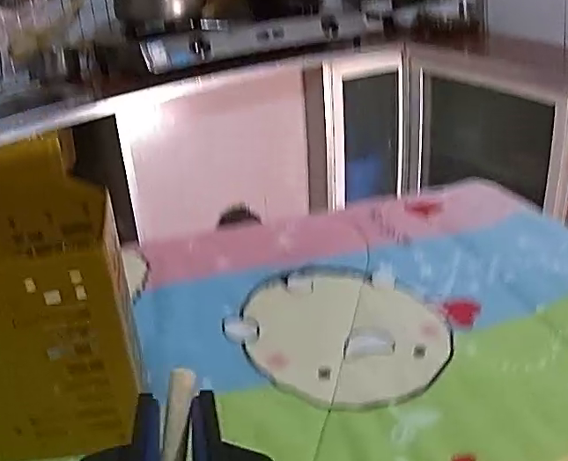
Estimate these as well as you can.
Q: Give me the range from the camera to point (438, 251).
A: Around 0.44 meters.
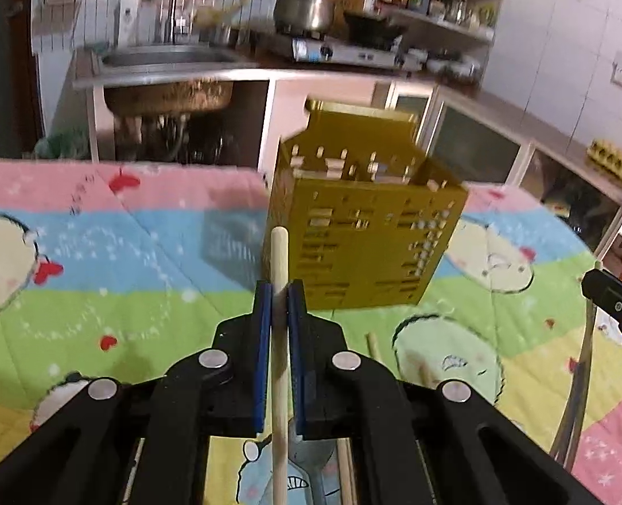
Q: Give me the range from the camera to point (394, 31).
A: Around 1.34 meters.
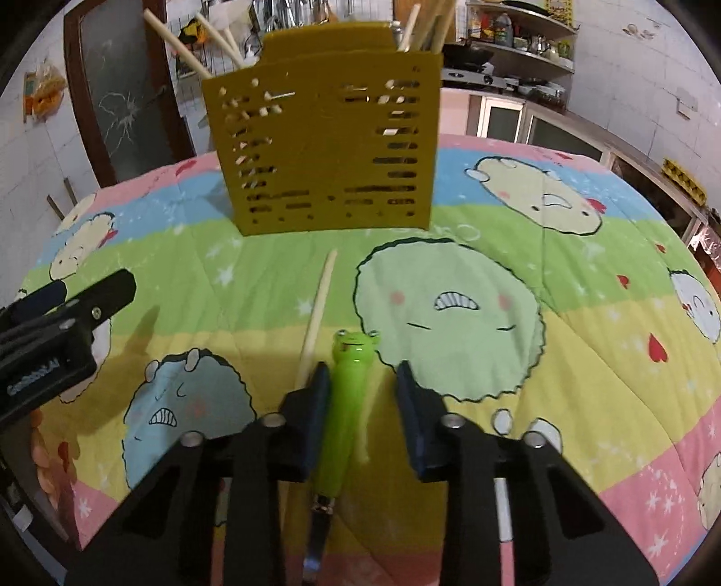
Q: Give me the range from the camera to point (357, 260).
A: Around 0.18 meters.
